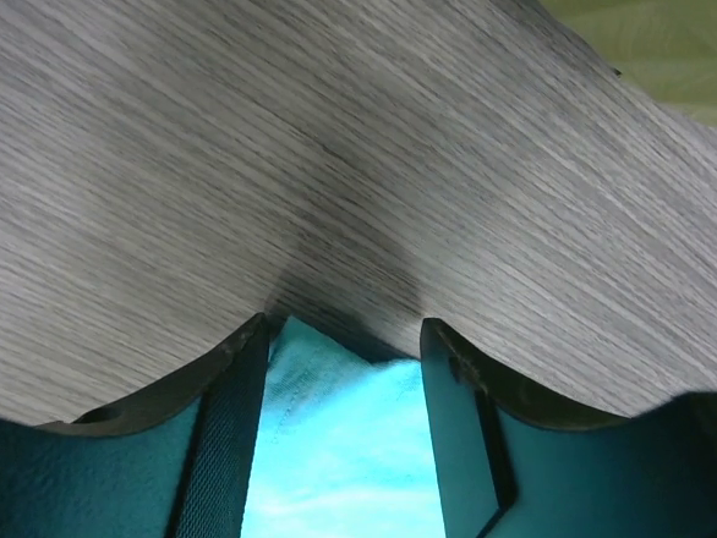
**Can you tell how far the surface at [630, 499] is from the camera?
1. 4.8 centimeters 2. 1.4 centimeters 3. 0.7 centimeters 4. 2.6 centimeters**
1

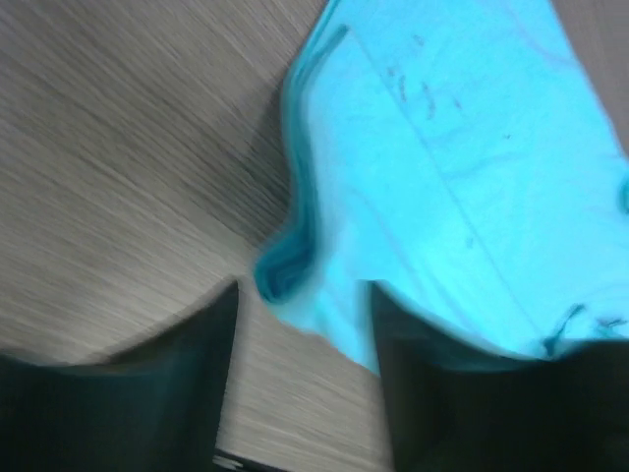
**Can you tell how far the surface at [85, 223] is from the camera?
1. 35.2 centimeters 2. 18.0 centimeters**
2

